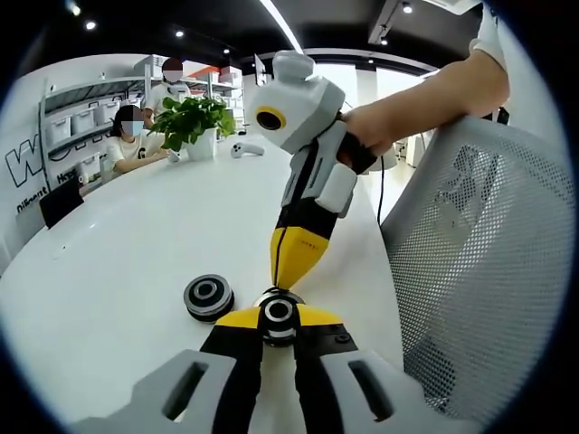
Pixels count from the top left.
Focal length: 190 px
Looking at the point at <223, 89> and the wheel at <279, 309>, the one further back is the point at <223, 89>.
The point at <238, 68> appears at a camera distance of 157.9 inches.
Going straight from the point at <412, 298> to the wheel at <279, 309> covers 5.0 inches.
